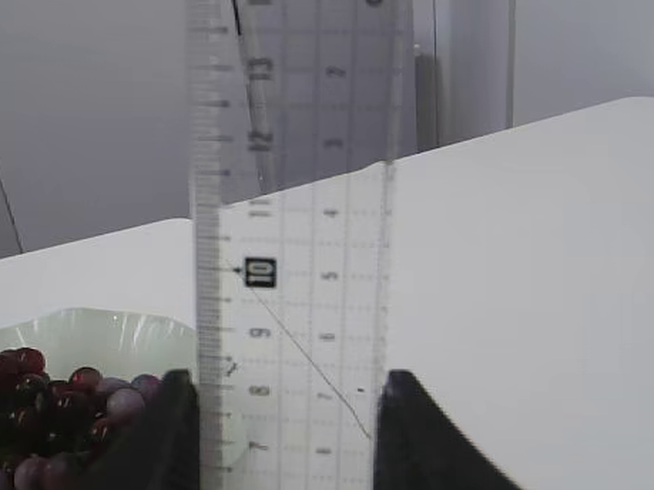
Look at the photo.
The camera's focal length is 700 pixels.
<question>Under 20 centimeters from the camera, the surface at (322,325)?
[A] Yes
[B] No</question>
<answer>A</answer>
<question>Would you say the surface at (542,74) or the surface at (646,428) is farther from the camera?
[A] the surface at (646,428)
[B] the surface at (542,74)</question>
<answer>B</answer>
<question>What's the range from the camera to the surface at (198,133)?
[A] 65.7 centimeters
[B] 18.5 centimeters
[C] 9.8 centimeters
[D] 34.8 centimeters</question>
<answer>C</answer>
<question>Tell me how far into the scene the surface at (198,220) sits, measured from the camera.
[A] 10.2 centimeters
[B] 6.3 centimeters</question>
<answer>A</answer>
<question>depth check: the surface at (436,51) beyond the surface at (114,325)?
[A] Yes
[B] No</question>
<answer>A</answer>
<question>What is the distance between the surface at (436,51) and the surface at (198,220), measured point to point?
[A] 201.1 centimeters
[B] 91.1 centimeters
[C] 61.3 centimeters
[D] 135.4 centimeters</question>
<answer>D</answer>
